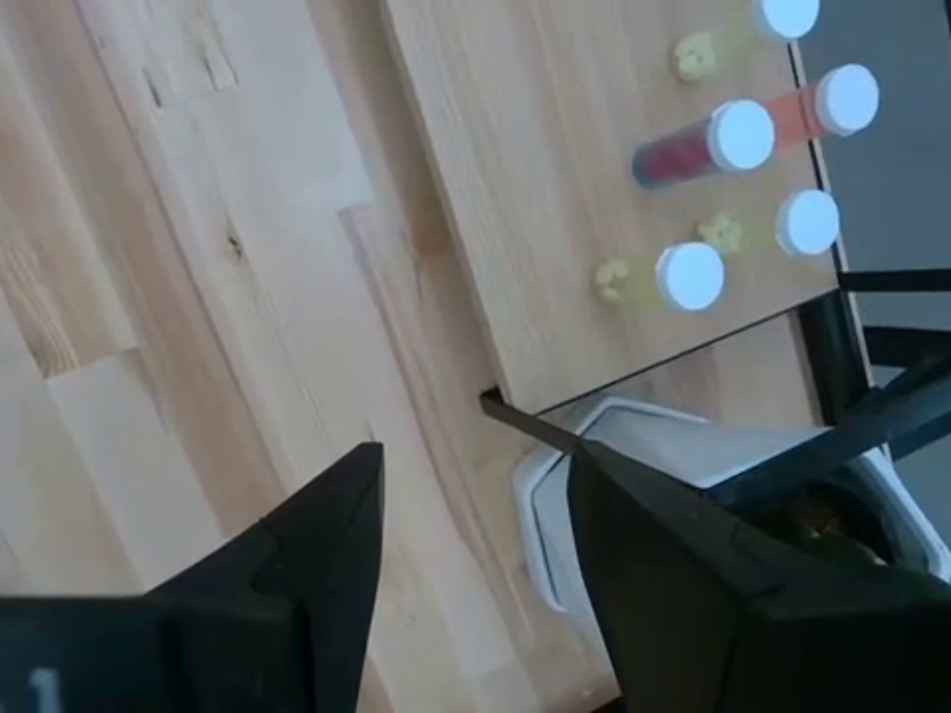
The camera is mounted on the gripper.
[request] Give me the width of the white cap at pixel (x=848, y=96), please.
(1) 26mm
(2) 75mm
(3) 44mm
[reply] 1
[request] How far does the camera sit from the white cap at pixel (x=848, y=96)?
(1) 141mm
(2) 262mm
[reply] 2
